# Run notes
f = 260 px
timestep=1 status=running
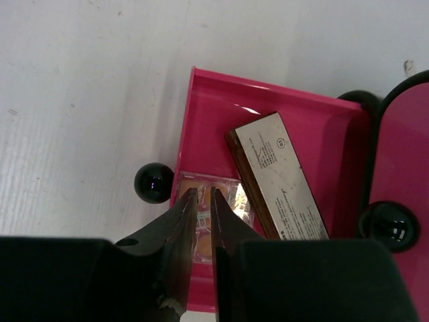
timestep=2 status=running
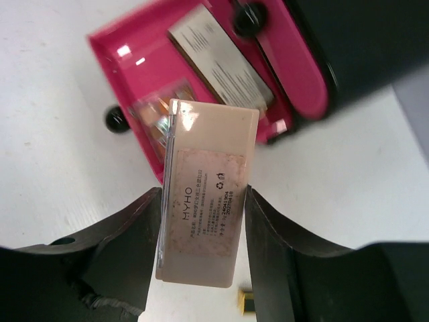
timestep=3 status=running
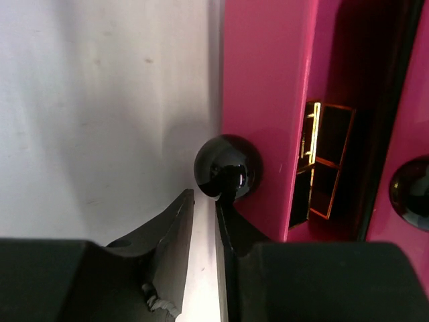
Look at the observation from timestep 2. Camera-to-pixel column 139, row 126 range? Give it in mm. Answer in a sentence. The distance from the camera to pixel column 139, row 126 is 259 mm.
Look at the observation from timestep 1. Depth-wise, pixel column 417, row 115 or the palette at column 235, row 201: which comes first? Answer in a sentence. Comparing how far pixel column 417, row 115 and the palette at column 235, row 201 are from the camera, the nearer is pixel column 417, row 115.
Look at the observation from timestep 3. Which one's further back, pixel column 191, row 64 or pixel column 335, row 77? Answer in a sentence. Of pixel column 191, row 64 and pixel column 335, row 77, the one sitting further away is pixel column 335, row 77.
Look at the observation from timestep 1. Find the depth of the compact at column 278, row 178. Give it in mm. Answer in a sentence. From where the picture was taken, the compact at column 278, row 178 is about 207 mm away.
